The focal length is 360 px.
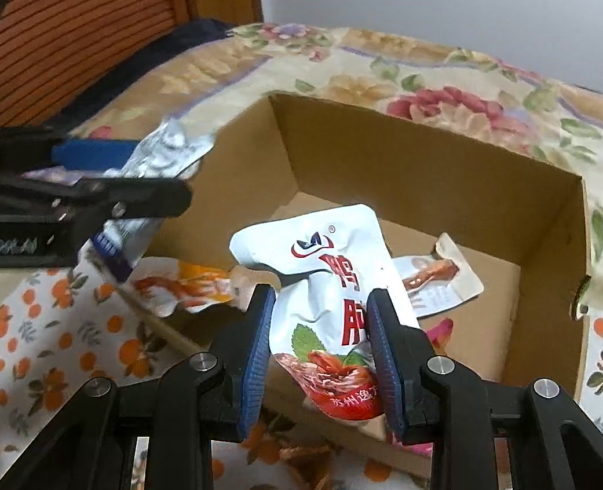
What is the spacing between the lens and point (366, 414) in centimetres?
9.5

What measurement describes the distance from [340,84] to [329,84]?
21mm

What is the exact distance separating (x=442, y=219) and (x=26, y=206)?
13.22 inches

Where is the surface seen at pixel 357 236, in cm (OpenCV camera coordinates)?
(2.3, -0.4, 14.8)

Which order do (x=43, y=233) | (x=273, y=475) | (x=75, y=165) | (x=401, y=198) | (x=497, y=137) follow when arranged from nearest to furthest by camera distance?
(x=43, y=233) → (x=75, y=165) → (x=273, y=475) → (x=401, y=198) → (x=497, y=137)

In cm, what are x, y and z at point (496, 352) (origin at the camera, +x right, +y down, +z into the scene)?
(16.7, 9.8, 26.8)

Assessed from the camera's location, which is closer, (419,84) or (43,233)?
(43,233)

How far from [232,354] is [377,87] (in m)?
0.672

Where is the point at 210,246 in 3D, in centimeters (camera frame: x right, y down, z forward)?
(-8.4, 0.2, 32.5)

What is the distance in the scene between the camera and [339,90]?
650 mm

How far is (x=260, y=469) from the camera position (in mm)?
233

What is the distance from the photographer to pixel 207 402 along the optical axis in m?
0.075

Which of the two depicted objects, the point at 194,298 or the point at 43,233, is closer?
the point at 43,233

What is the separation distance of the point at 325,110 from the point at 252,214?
12.7 centimetres

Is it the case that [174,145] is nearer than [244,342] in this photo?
No

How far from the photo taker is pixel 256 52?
29.38 inches

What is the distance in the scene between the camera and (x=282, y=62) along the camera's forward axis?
0.711 meters

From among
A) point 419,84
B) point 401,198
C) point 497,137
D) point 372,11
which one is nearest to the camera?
point 401,198

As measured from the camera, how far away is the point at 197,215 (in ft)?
0.987

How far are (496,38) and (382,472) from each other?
5.340 ft

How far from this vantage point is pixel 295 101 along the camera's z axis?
329 mm

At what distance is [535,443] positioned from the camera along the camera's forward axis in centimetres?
5.5

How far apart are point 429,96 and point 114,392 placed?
684mm
